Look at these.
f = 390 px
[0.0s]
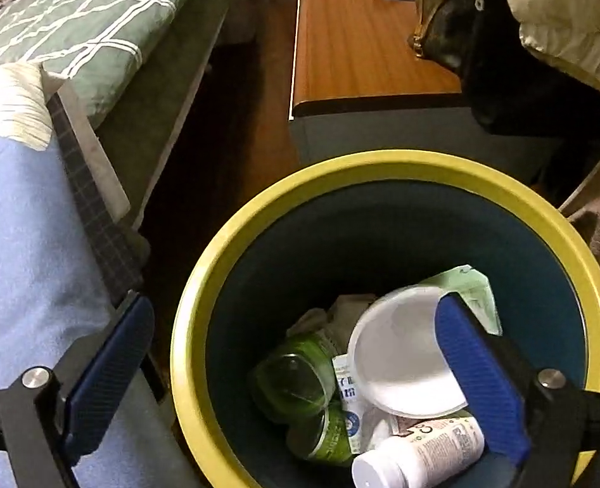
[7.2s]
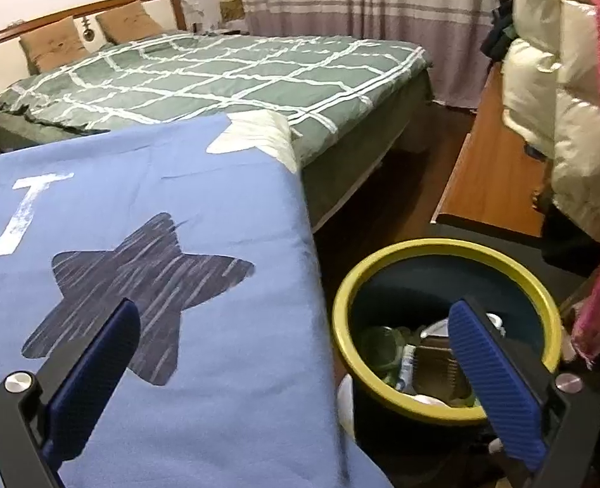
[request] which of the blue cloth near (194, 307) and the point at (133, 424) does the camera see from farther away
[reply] the blue cloth near (194, 307)
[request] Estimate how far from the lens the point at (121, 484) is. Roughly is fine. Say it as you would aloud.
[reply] nineteen centimetres
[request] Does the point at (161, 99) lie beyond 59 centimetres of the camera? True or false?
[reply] true
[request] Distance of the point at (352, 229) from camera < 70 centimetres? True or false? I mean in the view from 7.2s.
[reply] false
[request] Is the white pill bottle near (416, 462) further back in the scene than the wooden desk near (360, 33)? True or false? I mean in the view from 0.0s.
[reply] false
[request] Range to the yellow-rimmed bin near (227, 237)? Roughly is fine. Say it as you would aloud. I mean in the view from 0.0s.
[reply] twenty-two centimetres
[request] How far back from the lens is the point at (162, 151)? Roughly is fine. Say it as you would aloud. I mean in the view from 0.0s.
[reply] ninety-eight centimetres
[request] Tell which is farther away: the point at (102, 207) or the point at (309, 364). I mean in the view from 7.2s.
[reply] the point at (102, 207)
